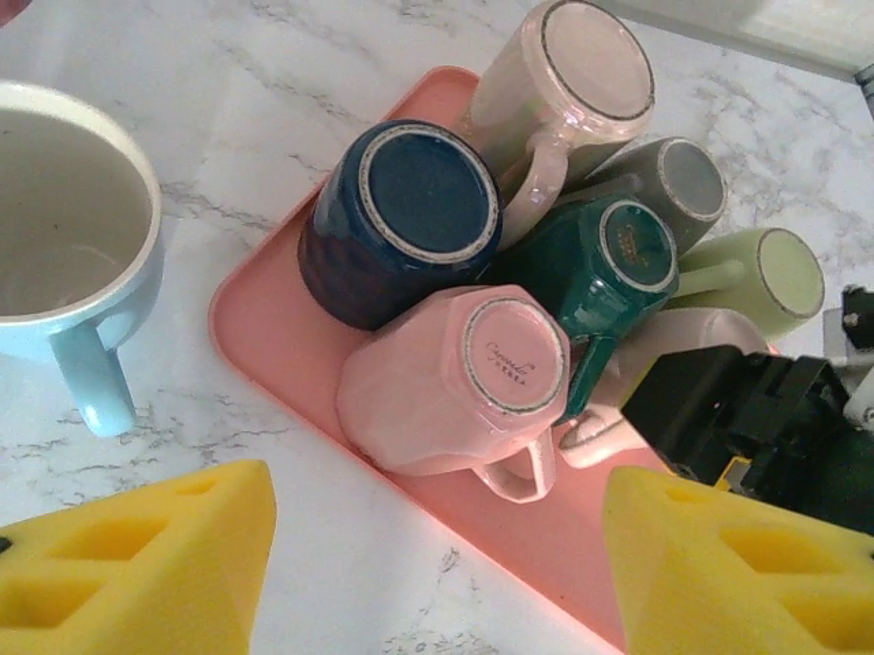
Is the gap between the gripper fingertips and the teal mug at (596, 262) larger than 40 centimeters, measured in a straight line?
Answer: No.
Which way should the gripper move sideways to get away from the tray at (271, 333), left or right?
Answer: Right.
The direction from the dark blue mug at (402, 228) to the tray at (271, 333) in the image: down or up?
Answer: Down.
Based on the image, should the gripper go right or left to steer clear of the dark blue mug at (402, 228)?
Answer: Right.
